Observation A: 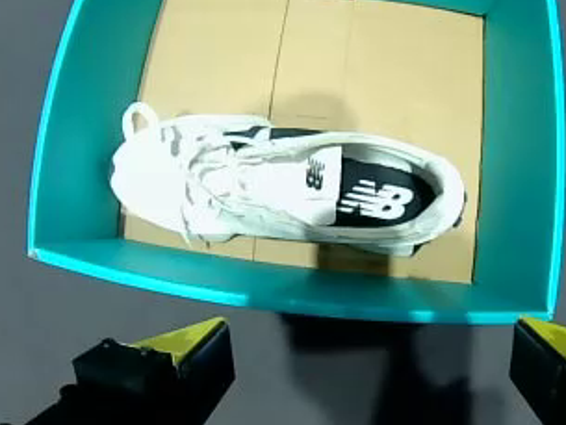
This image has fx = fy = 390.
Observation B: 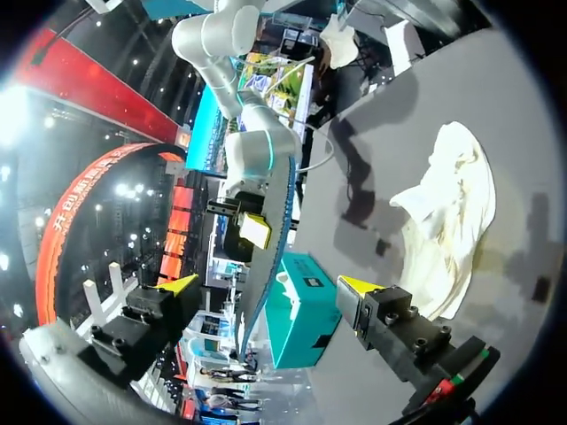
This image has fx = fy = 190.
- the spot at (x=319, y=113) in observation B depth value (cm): 304
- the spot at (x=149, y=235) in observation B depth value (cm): 544
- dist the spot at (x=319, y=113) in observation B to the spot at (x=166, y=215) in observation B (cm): 609
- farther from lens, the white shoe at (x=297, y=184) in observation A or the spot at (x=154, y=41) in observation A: spot at (x=154, y=41) in observation A
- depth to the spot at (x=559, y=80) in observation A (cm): 21
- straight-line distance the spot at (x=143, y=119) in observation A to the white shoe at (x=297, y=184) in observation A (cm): 21
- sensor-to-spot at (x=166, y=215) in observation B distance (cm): 610
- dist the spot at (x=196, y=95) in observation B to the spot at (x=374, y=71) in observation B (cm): 690
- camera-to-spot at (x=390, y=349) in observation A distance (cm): 35
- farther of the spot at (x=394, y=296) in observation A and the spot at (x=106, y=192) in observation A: spot at (x=106, y=192) in observation A
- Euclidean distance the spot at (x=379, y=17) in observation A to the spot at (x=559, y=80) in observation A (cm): 21
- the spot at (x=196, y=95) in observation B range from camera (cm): 586
